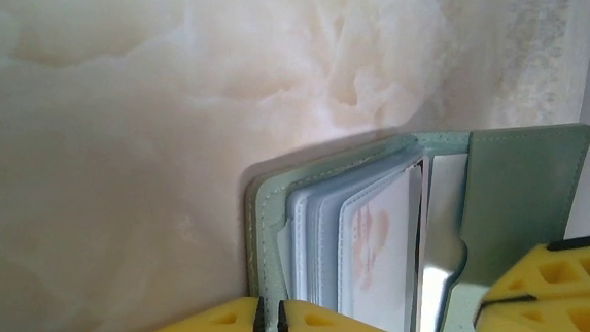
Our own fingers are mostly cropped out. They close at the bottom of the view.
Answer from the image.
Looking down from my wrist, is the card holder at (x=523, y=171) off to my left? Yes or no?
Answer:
no
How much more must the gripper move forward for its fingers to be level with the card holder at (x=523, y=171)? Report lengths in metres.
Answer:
0.06 m
